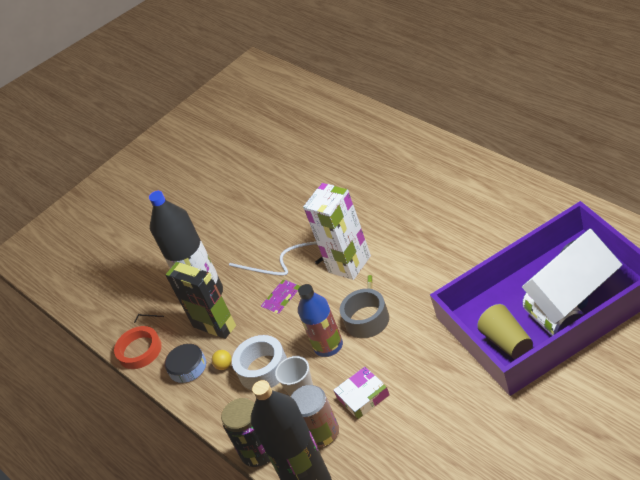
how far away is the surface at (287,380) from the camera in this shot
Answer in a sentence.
Along the camera's viewing axis, the surface at (287,380) is 2.37 meters out.
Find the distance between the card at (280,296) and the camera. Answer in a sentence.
The card at (280,296) has a depth from the camera of 2.59 meters.
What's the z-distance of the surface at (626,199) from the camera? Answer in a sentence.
The surface at (626,199) sits 3.69 meters from the camera.
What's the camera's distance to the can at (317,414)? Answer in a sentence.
The can at (317,414) has a depth from the camera of 2.21 meters.
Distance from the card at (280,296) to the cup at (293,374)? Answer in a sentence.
Between the cup at (293,374) and the card at (280,296), the distance is 0.26 meters.
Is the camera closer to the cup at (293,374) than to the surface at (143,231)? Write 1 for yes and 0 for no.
1
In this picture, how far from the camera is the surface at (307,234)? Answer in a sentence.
The camera's distance to the surface at (307,234) comes out to 2.71 meters.
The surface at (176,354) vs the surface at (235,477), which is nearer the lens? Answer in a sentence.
Of the surface at (235,477) and the surface at (176,354), the one nearer the lens is the surface at (176,354).
